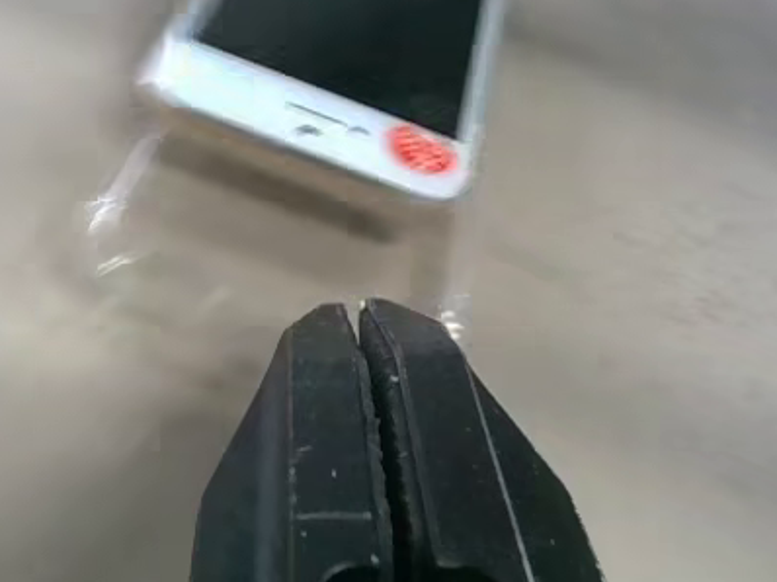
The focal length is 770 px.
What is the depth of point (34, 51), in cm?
14.1
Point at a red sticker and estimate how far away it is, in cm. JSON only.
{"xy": [416, 149], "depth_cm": 12.7}
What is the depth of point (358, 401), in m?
0.072
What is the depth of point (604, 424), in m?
0.121
